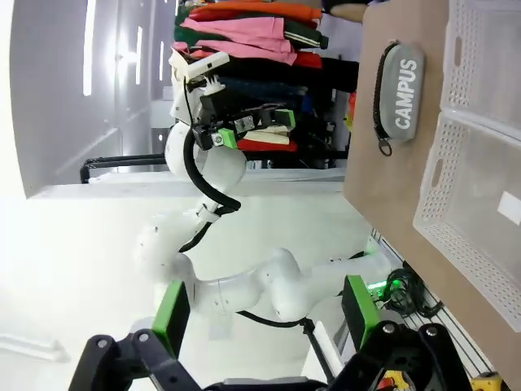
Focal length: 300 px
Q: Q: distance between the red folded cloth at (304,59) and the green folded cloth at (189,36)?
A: They're about 67.9 cm apart.
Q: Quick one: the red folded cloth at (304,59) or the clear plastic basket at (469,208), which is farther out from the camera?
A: The red folded cloth.
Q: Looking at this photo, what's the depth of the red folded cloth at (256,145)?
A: I'd estimate 199.1 cm.
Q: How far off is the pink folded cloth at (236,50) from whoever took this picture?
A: The depth is 143.0 cm.
